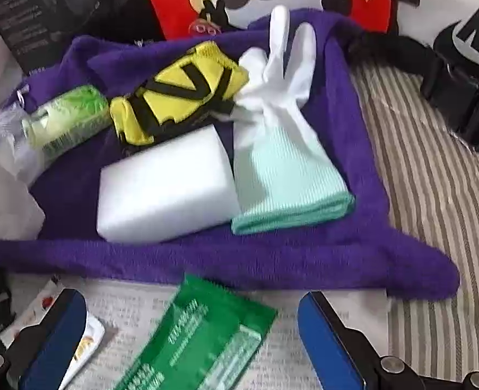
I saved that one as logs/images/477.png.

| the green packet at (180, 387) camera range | 15.1 cm |
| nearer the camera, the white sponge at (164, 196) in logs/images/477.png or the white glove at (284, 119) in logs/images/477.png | The white sponge |
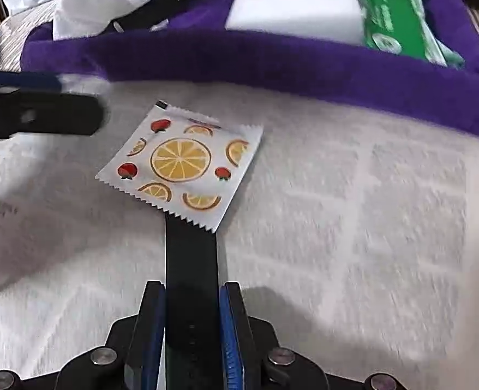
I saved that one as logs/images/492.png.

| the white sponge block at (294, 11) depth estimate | 17.1 cm |
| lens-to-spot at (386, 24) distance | 17.5 cm |
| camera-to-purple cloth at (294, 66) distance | 17.0 cm |
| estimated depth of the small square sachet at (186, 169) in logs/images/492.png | 16.3 cm |
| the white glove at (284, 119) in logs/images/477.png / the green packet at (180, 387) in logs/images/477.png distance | 17.1 cm |
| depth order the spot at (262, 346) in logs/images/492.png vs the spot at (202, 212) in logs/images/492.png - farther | The spot at (202, 212) in logs/images/492.png |
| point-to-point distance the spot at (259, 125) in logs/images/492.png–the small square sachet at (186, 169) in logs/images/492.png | 4.5 cm |
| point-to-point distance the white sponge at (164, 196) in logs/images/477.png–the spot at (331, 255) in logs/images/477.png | 9.2 cm |
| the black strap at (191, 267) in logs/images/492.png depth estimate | 13.1 cm |
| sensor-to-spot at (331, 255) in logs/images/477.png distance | 14.9 cm |
